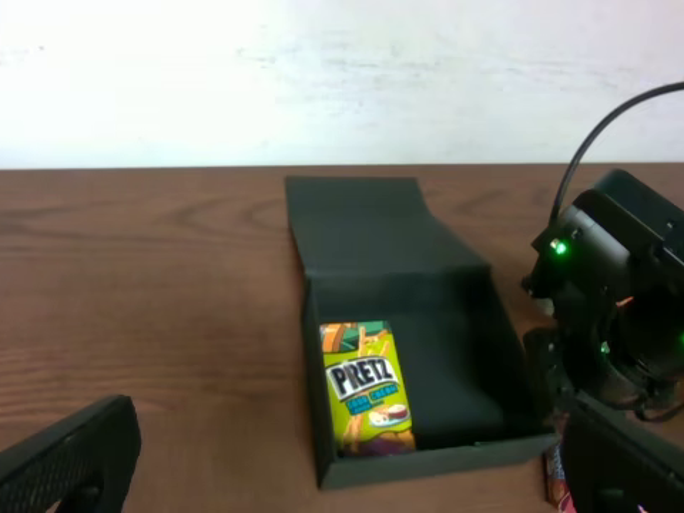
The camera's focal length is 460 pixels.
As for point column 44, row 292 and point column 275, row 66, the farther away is point column 275, row 66.
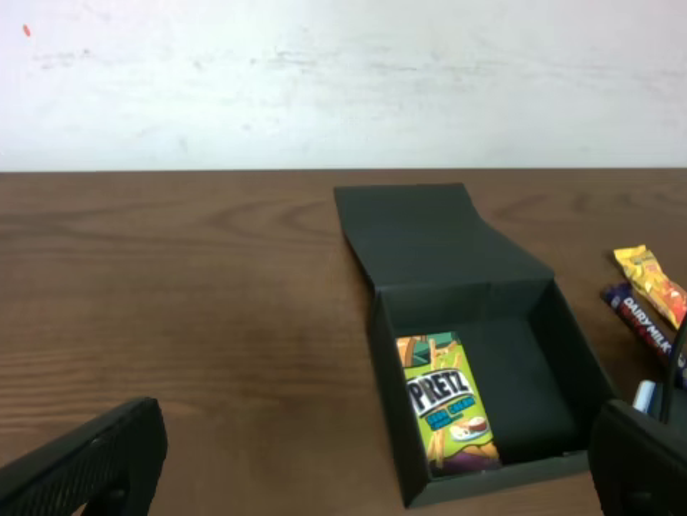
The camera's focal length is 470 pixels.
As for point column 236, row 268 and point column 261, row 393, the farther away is point column 236, row 268.
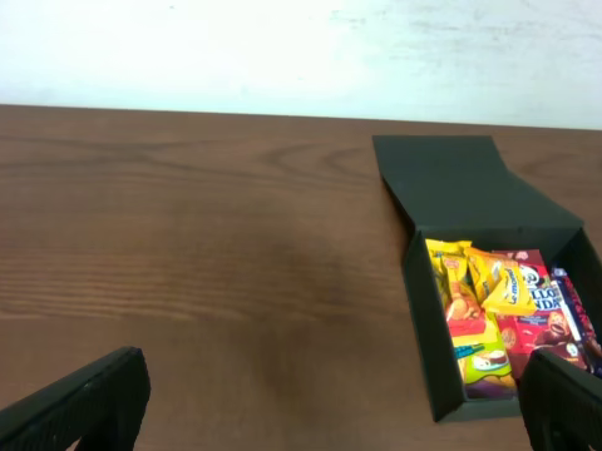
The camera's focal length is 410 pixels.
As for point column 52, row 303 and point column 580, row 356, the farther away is point column 52, row 303.
